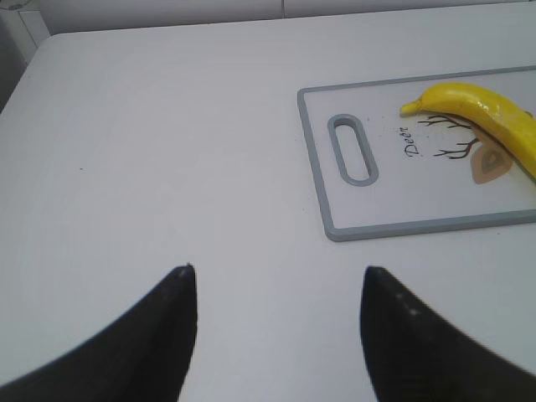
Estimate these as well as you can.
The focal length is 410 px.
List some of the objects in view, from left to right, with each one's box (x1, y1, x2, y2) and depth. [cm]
1. white cutting board: [298, 66, 536, 241]; 42.2 cm
2. yellow banana: [400, 82, 536, 178]; 44.8 cm

